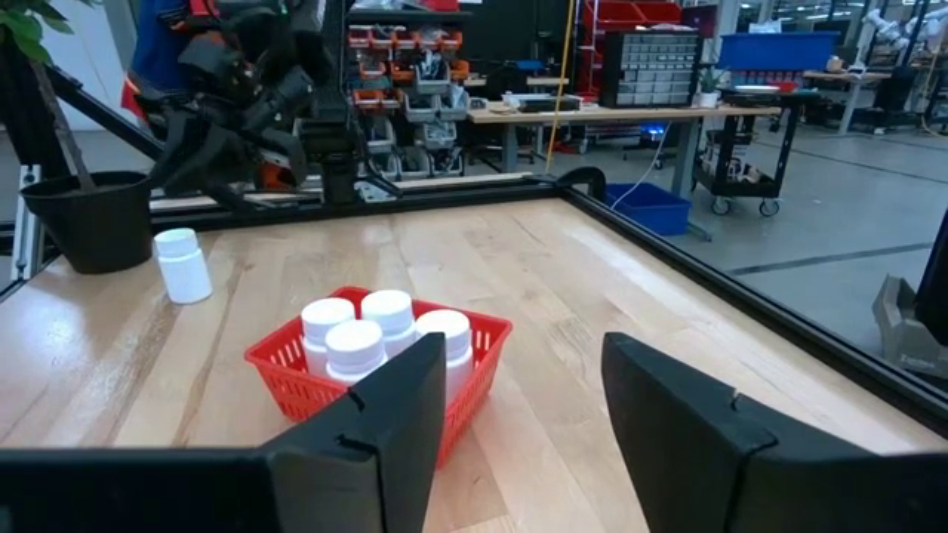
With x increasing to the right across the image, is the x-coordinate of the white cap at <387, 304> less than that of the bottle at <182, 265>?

no

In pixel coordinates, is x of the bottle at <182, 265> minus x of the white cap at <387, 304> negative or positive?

negative

